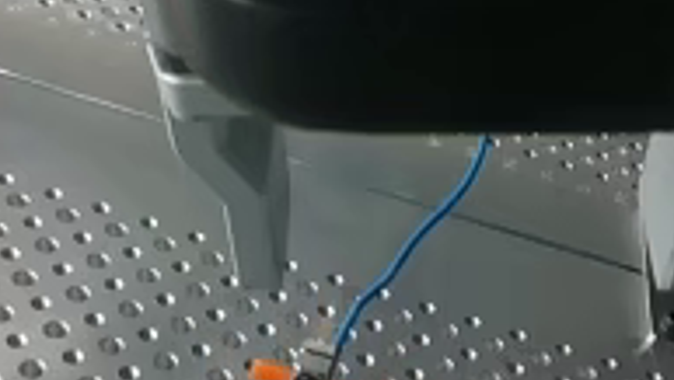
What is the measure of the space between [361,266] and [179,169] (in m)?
0.092

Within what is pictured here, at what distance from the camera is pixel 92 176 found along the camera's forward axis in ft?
1.486

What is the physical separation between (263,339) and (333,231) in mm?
77

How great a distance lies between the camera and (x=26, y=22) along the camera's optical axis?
53.1 cm

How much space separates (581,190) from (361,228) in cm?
13.2

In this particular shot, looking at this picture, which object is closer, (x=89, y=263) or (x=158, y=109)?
(x=89, y=263)

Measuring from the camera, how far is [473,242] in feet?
1.572

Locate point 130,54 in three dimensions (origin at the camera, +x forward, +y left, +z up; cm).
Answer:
(53.2, 10.1, 6.7)

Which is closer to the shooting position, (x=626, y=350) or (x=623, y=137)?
(x=626, y=350)

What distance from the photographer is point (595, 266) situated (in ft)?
1.596

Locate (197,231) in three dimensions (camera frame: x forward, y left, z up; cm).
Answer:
(44.1, 5.7, -1.7)

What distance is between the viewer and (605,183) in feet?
1.784

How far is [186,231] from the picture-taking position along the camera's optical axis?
43.9cm

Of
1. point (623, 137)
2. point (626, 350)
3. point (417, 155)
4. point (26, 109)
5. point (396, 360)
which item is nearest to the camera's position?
point (396, 360)

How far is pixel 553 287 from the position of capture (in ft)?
1.532

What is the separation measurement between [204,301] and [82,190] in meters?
0.076

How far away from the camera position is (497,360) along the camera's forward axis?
421 millimetres
